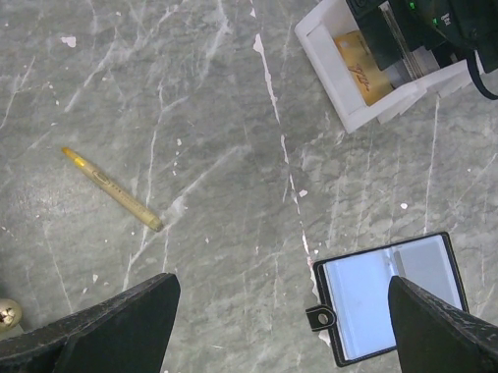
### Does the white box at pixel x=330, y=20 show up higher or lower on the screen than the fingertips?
The white box at pixel x=330, y=20 is higher in the image.

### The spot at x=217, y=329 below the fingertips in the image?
Yes.

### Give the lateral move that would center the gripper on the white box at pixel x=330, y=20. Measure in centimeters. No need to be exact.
For the white box at pixel x=330, y=20: 3 centimeters right.

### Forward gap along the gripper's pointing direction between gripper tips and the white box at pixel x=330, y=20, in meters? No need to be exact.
Around 0.32 meters forward.

